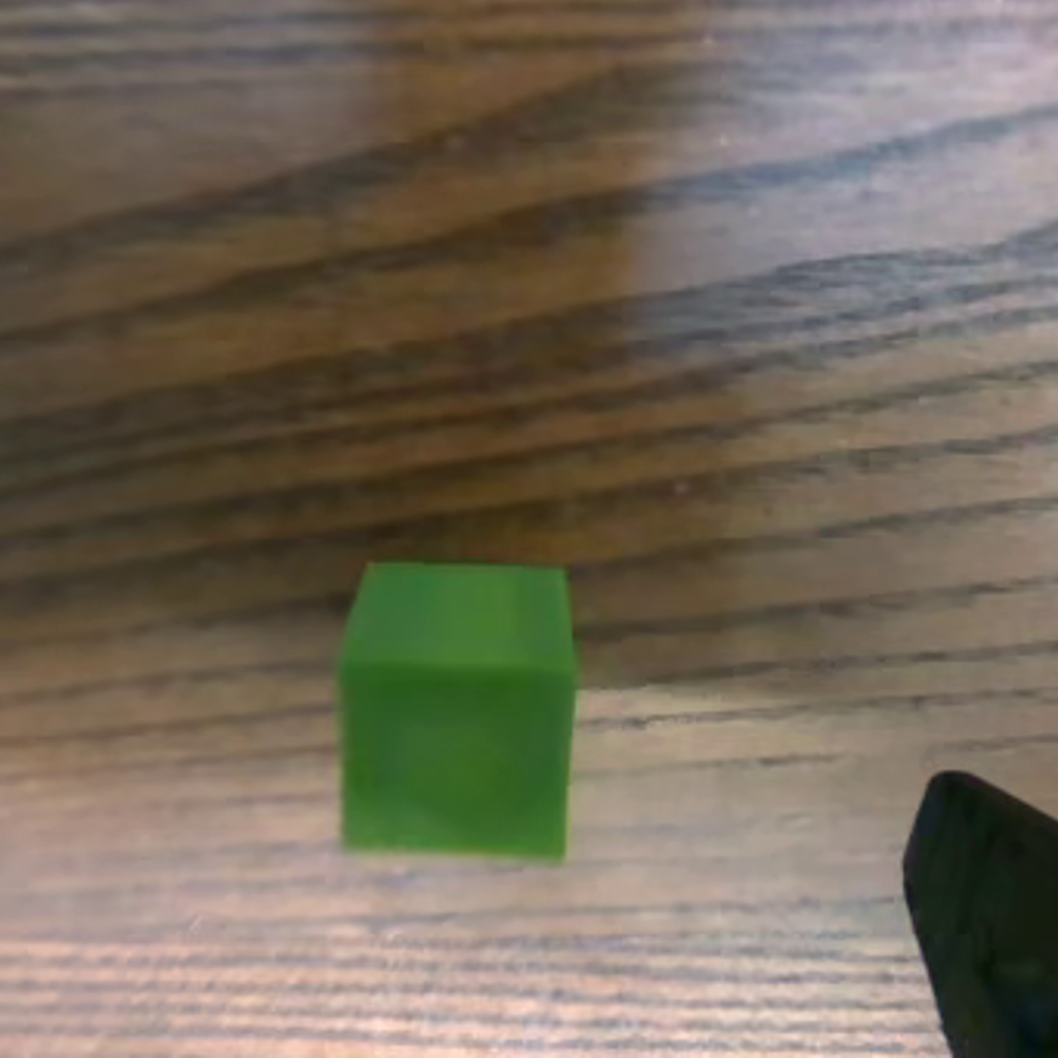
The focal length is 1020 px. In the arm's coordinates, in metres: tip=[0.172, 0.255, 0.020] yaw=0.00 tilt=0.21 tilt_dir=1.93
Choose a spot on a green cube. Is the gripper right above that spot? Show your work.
Green cube: pixel (456, 706)
Going straight down, the gripper lands at: (430, 765)
Error right in the picture ≈ 0.003 m
Error up in the picture ≈ 0.007 m
Picture right, in the arm's axes = (cos(yaw), sin(yaw)) = (cos(0.00), sin(0.00)) = (1.000, 0.000)
Picture up, in the arm's axes = (-sin(yaw), cos(yaw)) = (0.000, 1.000)
Move = error right × picture right + error up × picture up = 0.003 × (1.000, 0.000) + 0.007 × (0.000, 1.000) = (0.003, 0.007) m
Target = tip + move = (0.172, 0.255) + (0.003, 0.007) = (0.175, 0.262) m
Distance to move = √(0.003² + 0.007²) = 0.008 m
Lined up (within 0.02 m)? 0.008 < 0.02, so yes
